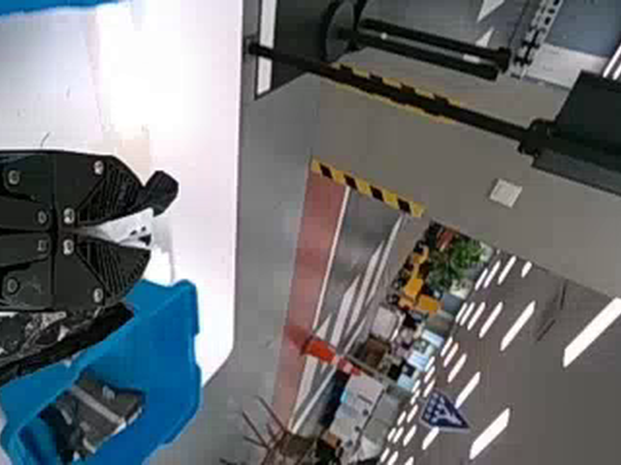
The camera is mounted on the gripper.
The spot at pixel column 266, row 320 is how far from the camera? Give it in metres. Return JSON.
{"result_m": 3.53}
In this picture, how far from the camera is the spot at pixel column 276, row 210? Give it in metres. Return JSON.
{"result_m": 2.75}
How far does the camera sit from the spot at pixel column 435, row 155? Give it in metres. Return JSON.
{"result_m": 2.38}
